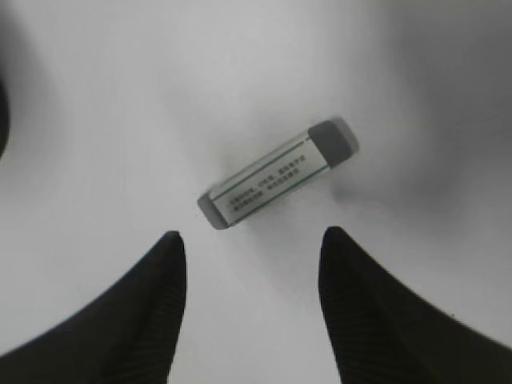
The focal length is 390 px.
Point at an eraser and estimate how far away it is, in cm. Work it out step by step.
Location: (278, 174)
Edges: (204, 215), (351, 130)
Size in pixels = √((351 - 204)² + (215 - 130)²) = 170 px
Physical size ≈ 6.6 cm
Distance from the camera = focal length · physical size / size in pixels = 390 · 6.6 / 170 = 15.1 cm
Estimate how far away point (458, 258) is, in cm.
15.1
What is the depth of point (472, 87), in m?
0.132
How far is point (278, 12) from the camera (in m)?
0.136
